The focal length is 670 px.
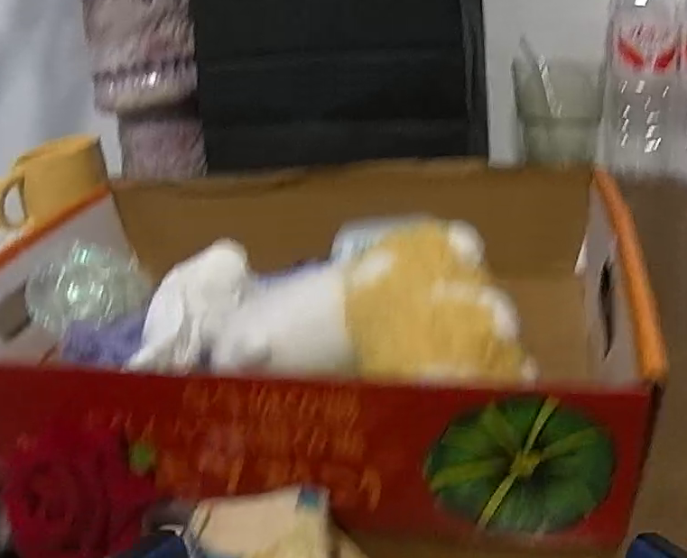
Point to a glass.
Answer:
(557, 108)

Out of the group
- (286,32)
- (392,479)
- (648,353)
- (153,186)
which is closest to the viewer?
(648,353)

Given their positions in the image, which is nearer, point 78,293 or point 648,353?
point 648,353

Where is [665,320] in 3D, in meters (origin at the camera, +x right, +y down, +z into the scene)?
(0.179, 0.019, 0.345)

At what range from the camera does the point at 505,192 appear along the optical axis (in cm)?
38.5

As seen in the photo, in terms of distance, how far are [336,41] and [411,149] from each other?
4.50 inches

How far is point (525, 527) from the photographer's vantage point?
204 mm

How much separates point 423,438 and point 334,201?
0.791 ft

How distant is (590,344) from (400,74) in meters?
0.312

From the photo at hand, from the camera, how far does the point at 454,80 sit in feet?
1.738

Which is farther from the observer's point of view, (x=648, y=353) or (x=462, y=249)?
(x=462, y=249)

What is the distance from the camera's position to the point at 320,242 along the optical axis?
0.431m

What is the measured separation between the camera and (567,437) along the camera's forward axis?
18.4 centimetres

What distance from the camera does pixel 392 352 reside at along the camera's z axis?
221 mm

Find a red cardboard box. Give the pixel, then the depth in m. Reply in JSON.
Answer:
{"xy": [273, 442], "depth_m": 0.214}

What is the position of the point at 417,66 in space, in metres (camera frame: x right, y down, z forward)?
(0.058, -0.178, 0.536)

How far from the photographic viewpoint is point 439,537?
0.709ft

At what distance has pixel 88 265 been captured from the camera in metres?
0.354

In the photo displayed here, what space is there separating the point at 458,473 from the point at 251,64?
480mm
